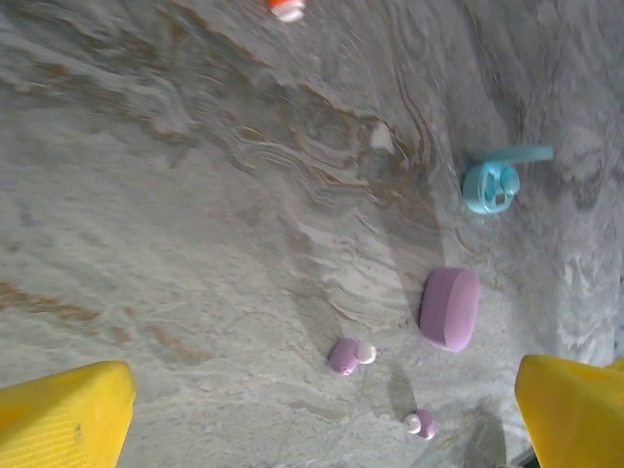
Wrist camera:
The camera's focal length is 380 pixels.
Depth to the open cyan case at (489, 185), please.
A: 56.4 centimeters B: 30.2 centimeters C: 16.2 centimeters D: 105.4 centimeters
B: 30.2 centimeters
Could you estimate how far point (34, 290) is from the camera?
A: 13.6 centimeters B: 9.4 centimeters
A: 13.6 centimeters
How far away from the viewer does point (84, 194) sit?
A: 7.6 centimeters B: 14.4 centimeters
B: 14.4 centimeters
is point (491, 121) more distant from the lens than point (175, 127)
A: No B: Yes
B: Yes
